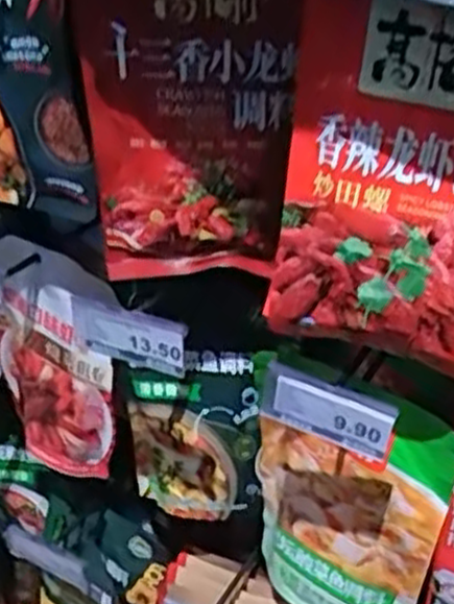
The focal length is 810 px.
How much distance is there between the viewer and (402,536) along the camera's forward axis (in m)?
0.67

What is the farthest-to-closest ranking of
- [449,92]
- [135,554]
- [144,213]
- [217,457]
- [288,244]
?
1. [135,554]
2. [217,457]
3. [144,213]
4. [288,244]
5. [449,92]

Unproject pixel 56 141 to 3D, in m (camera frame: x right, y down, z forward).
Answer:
(-0.125, -0.117, 0.633)

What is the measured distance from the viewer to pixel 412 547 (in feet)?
2.18

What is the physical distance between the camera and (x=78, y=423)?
838 millimetres

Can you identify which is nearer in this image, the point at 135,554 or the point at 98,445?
the point at 98,445

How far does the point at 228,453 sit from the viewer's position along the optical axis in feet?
2.63

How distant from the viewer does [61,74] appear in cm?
60.3

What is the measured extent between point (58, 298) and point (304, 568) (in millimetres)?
348

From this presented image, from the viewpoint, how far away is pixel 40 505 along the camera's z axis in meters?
1.13

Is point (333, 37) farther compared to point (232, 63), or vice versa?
point (232, 63)

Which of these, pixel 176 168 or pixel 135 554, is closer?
pixel 176 168

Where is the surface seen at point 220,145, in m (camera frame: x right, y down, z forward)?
(-0.004, -0.112, 0.610)

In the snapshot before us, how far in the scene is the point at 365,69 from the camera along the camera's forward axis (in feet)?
1.65

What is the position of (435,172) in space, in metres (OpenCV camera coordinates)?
(0.128, -0.078, 0.498)

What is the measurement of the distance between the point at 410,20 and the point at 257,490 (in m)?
0.49

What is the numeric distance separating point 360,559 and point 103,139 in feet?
1.37

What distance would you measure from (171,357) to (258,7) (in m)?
0.25

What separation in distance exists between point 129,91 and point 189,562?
53.4 centimetres

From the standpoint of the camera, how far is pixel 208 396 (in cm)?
78.9

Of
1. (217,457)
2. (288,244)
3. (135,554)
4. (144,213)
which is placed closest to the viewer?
(288,244)

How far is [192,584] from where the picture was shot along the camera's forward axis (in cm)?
88.1

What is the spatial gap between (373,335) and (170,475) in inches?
13.84
